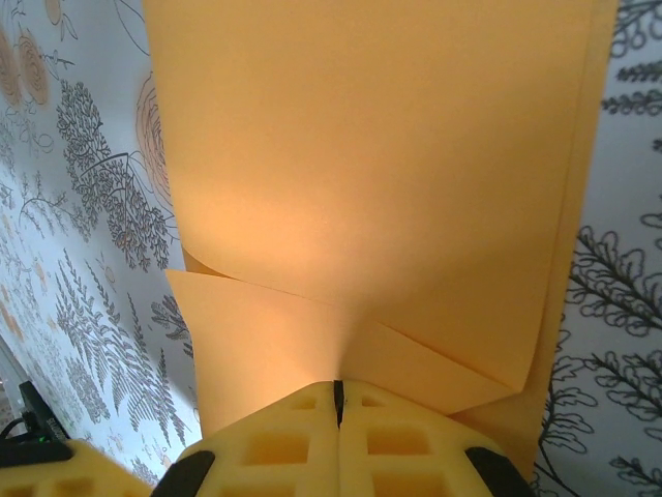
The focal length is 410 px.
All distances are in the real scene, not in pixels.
[INFO] straight-line distance the spot at (x=305, y=297) to the spot at (x=211, y=309): 4.2 cm
[INFO] more distant of the spot at (x=368, y=85) / the spot at (x=632, y=105): the spot at (x=368, y=85)
[INFO] range offset the spot at (x=305, y=297) behind the spot at (x=614, y=115): 4.5 cm
